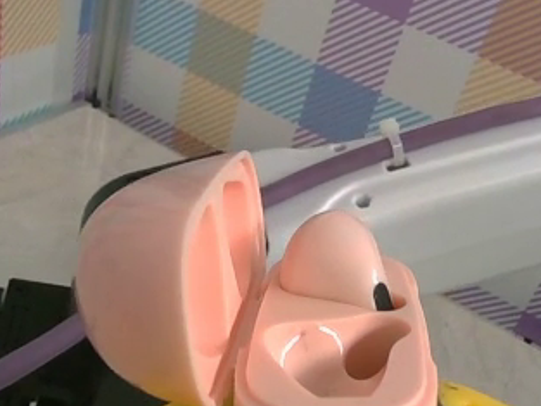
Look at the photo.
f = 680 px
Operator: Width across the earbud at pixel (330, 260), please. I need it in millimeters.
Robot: 13 mm
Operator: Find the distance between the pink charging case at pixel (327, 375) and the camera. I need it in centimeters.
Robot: 7.7 cm
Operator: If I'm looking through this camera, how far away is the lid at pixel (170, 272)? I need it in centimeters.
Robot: 7.3 cm
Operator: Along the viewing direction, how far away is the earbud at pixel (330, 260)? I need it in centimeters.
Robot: 8.7 cm
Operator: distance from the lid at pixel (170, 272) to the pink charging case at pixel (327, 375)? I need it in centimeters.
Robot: 2.1 cm
